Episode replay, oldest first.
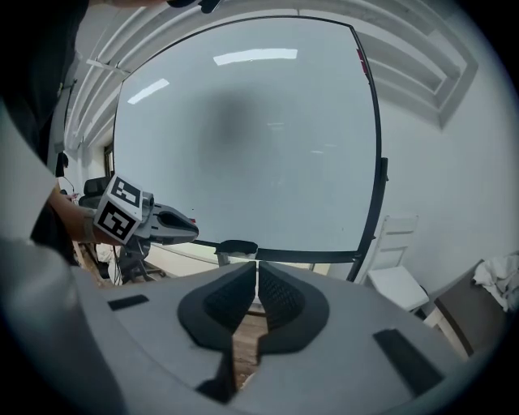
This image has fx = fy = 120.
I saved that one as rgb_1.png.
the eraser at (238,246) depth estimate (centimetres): 37.8
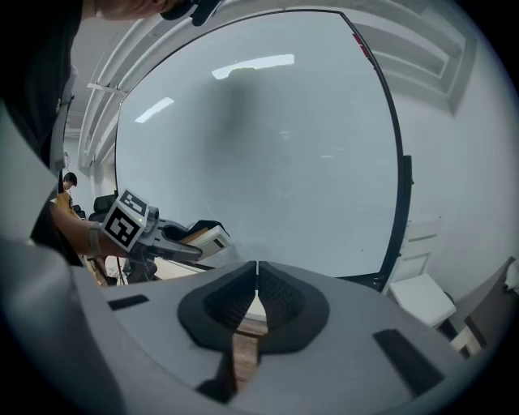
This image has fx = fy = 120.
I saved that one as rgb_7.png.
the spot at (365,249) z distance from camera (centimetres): 23.8
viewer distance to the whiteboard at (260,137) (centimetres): 25.2
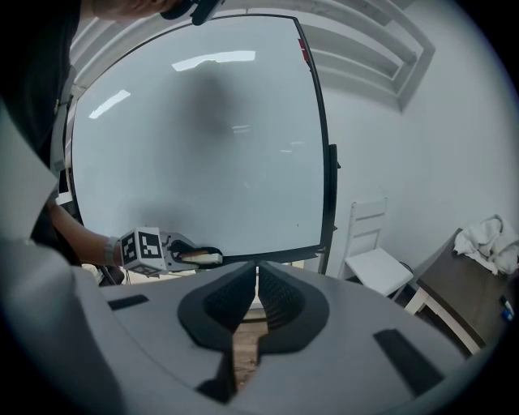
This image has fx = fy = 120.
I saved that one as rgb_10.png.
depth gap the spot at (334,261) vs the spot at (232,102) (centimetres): 55.0
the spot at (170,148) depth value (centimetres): 27.7
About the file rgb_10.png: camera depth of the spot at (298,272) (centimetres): 7.9
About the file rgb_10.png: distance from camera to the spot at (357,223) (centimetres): 73.7
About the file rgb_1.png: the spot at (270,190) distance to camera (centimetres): 33.9
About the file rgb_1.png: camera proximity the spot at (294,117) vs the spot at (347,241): spot at (294,117)
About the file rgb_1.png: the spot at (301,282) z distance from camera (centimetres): 6.8
